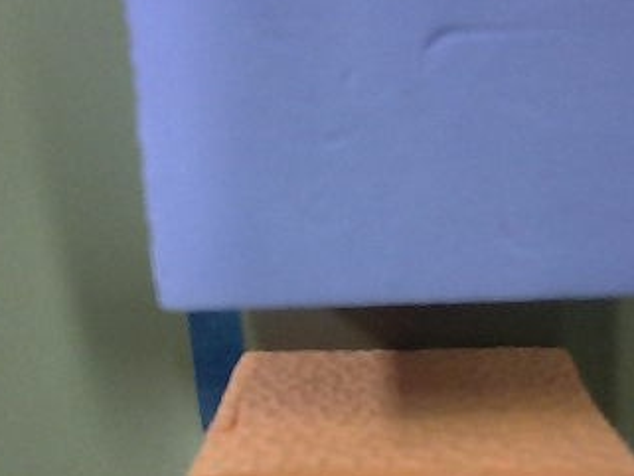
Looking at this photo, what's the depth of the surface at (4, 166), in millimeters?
Around 171 mm
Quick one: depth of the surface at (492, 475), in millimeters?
Around 116 mm
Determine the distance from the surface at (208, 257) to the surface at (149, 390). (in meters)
Around 0.077 m
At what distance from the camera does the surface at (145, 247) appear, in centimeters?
Around 17.1 cm
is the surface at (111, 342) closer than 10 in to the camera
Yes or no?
Yes
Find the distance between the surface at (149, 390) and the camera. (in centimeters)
Around 17.5 cm
